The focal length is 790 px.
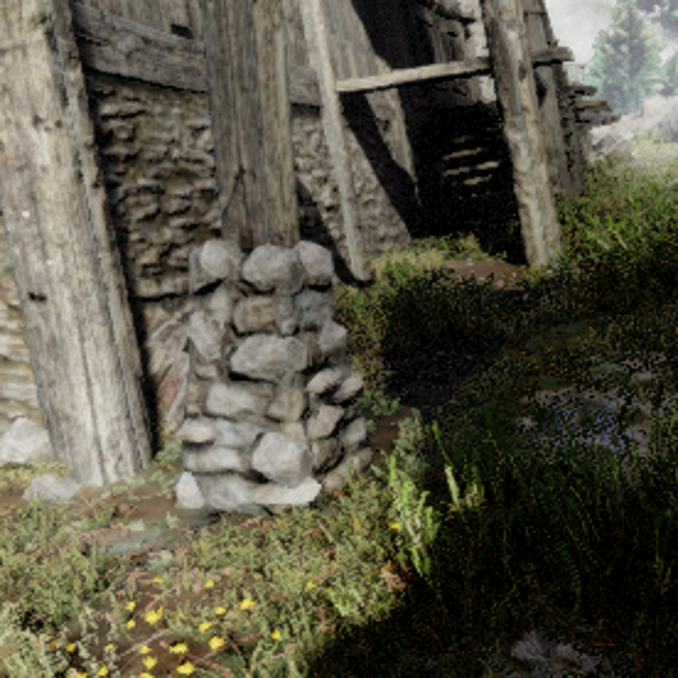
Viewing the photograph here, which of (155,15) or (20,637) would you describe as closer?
(20,637)

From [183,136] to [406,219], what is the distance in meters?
5.74

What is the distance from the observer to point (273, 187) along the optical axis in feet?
12.3

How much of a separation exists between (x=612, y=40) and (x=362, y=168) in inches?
2663

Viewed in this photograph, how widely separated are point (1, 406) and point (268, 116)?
2319mm

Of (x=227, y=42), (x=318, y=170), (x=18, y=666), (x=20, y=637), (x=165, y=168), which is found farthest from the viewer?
(x=318, y=170)

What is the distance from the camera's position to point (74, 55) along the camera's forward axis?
172 inches

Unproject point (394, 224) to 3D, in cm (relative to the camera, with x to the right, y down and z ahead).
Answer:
(75, -157, 1067)

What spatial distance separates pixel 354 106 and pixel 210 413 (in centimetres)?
672

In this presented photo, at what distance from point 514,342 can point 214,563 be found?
11.1 feet

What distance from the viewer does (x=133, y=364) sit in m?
4.48

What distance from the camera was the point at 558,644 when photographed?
2382 mm

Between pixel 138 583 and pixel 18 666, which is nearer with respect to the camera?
pixel 18 666

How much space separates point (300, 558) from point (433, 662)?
931mm

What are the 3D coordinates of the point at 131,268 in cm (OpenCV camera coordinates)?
(-135, -46, 509)

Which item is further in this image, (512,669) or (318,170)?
(318,170)

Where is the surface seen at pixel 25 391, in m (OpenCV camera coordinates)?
(-1.78, 0.29, 4.46)

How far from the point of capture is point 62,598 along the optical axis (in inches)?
121

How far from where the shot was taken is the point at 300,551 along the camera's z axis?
3348 millimetres

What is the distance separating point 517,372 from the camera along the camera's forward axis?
5.09m

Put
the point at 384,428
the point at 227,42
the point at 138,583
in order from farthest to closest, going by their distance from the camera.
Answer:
the point at 384,428 > the point at 227,42 > the point at 138,583

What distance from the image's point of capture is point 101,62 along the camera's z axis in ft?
16.4

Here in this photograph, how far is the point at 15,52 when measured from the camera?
13.4 ft
